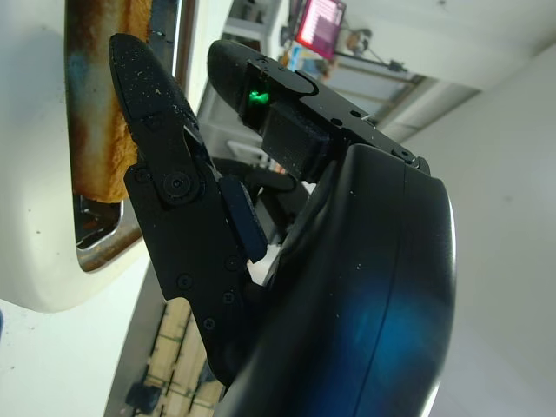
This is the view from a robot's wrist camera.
farther one between the point at (175, 61) and the toast at (105, 104)	point at (175, 61)
the toast at (105, 104) to the point at (534, 255) straight line (centimeters)	282.5
the point at (91, 351) depth from viewpoint (centimeters)	43.3
the point at (470, 402) depth value (centimeters)	194.7
3D distance between the point at (470, 402) and the point at (175, 61) (centimeters)	290.6
distance from the point at (509, 42) to the point at (495, 317) (centimeters)	249.7
camera-nearest of the point at (509, 42) and the point at (73, 110)	point at (73, 110)
